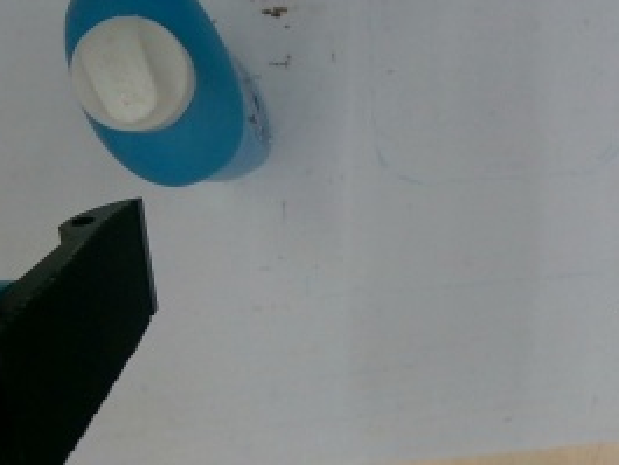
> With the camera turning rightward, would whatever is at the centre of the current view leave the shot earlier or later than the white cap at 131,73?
later
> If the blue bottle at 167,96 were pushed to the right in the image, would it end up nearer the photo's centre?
yes
